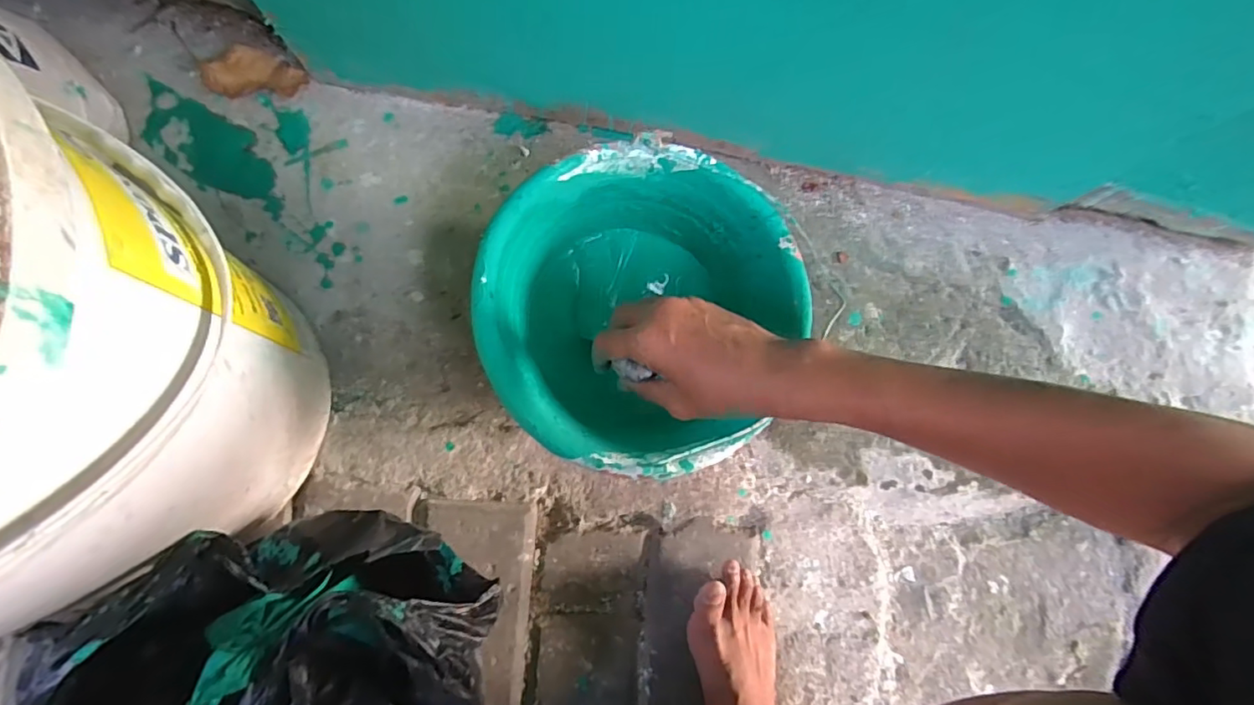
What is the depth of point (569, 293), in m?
0.39
